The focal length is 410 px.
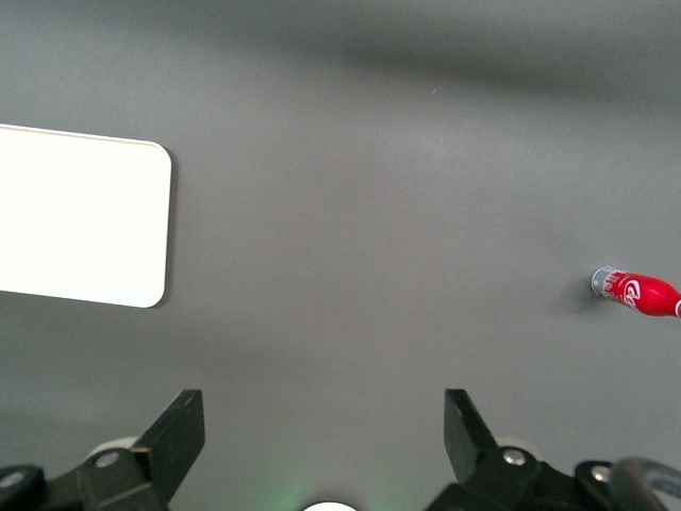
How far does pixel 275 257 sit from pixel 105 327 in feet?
1.006

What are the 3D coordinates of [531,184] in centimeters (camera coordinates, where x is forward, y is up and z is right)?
(64.1, 11.2, 29.2)

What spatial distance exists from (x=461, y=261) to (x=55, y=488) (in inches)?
24.31

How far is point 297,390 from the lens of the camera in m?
0.683

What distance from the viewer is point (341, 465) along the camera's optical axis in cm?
69.8

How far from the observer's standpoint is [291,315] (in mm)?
668

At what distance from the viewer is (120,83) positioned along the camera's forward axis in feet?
2.053

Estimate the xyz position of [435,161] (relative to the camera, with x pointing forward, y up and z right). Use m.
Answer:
(0.638, 0.148, 0.141)

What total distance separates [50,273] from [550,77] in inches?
33.45

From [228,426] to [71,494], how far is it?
2.161ft

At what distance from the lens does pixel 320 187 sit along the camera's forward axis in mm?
644

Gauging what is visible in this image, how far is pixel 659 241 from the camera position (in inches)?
25.65

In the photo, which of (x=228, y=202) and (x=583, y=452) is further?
(x=583, y=452)

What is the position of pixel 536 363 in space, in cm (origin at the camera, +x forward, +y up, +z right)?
(67.6, -17.8, 31.8)

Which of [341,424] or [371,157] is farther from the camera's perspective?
[341,424]

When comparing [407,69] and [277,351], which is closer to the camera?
[407,69]

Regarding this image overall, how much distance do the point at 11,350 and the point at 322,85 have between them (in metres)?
0.672

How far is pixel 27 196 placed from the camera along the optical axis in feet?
2.120

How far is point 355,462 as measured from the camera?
0.698m

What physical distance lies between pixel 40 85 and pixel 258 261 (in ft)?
1.405

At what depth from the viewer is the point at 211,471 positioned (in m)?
0.701
